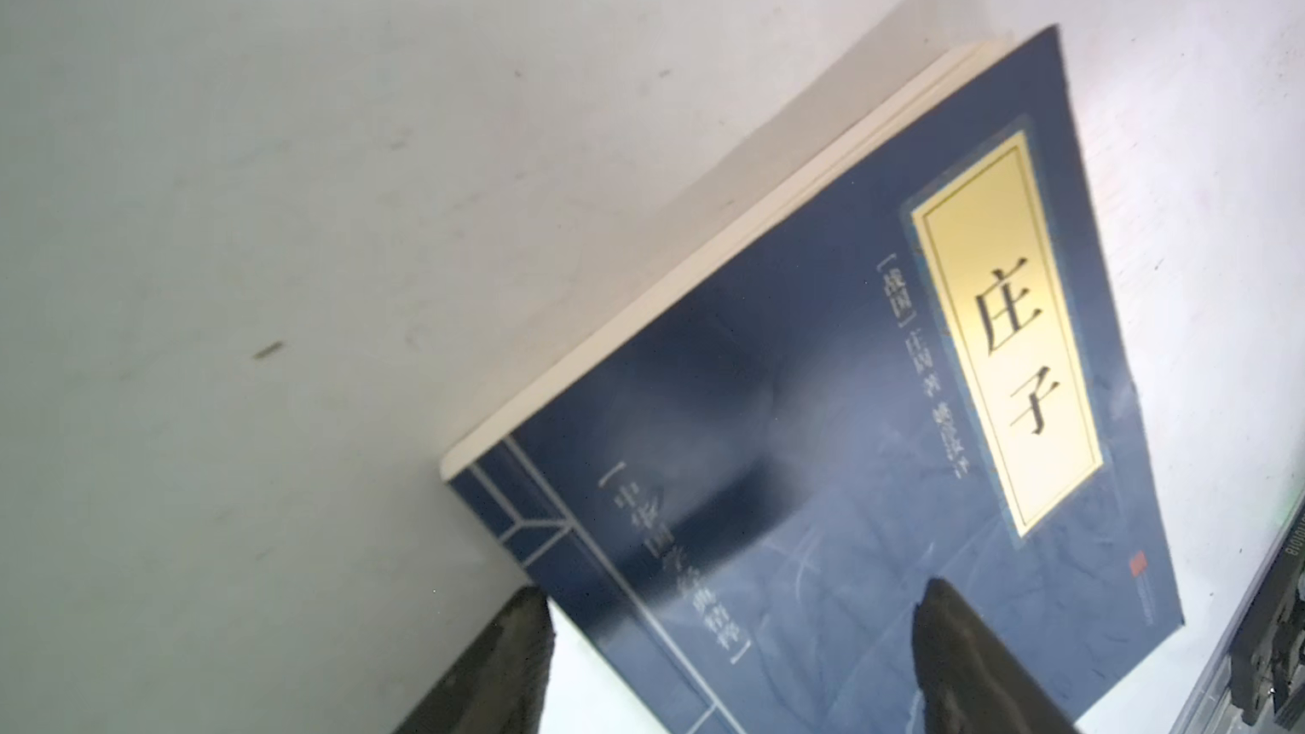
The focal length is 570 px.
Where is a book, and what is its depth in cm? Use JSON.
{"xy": [845, 419], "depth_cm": 10.9}
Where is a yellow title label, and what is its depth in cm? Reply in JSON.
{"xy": [981, 223], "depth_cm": 11.4}
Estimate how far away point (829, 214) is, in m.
0.10
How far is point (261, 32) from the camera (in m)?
0.07
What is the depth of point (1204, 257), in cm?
22.6
